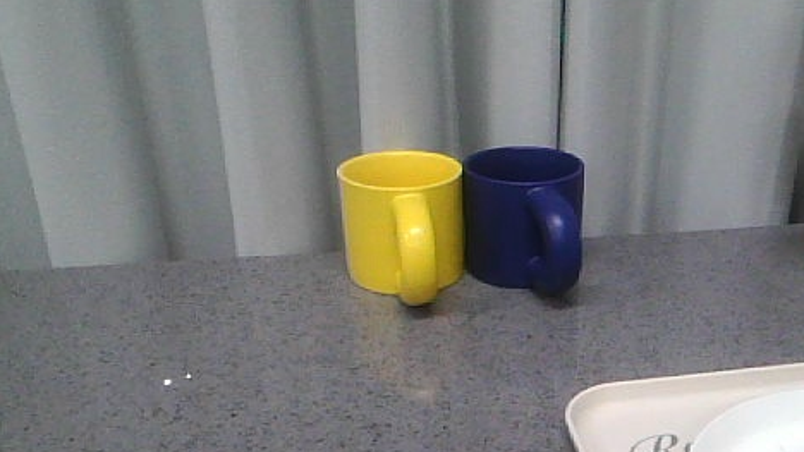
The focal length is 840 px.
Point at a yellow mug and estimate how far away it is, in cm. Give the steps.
Pixel: (399, 195)
Edge pixels: (344, 229), (462, 226)
Size in the image = √((462 − 344)² + (229 − 226)²) = 118 px
Real size ≈ 8.4 cm
Distance from the camera = focal length × real size ÷ size in the image = 840 × 8.4 ÷ 118 = 59.8 cm
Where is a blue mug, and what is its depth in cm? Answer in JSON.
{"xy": [524, 191], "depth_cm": 57.1}
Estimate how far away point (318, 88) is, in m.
0.635
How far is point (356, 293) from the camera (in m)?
0.605
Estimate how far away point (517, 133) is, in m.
0.647
